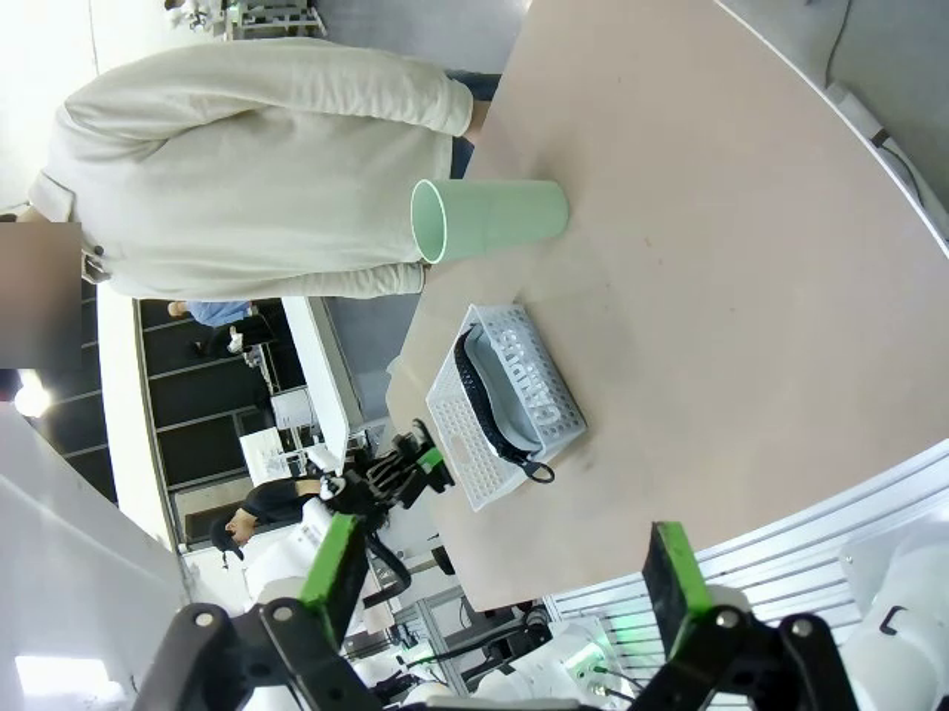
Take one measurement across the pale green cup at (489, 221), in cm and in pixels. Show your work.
True span ≈ 6.8 cm
Edges: (489, 181), (489, 251)
Span in the image = 251 − 181 = 70 px
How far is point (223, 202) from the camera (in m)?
0.679
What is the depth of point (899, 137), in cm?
76.5
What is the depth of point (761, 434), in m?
0.405
